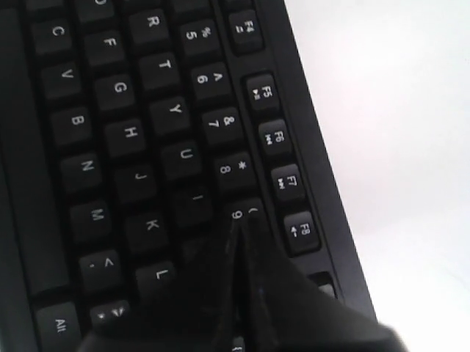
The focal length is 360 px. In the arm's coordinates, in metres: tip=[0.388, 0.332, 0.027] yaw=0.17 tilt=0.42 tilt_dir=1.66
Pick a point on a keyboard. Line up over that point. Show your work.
Keyboard: at (157, 117)
Going straight down, the gripper lands at: (235, 253)
Gap right in the picture ≈ -0.031 m
Gap up in the picture ≈ 0.051 m
Picture right, in the arm's axes = (cos(yaw), sin(yaw)) = (cos(0.17), sin(0.17)) = (0.986, 0.169)
Picture up, in the arm's axes = (-sin(yaw), cos(yaw)) = (-0.169, 0.986)
Move = gap right * picture right + gap up * picture up = -0.031 * (0.986, 0.169) + 0.051 * (-0.169, 0.986) = (-0.039, 0.045) m
New position = tip + move = (0.388, 0.332) + (-0.039, 0.045) = (0.349, 0.377) m
Distance to move = sqrt((-0.039)^2 + 0.045^2) = 0.060 m
Lined up before the move (within 0.02 m)? 0.060 >= 0.02, so no
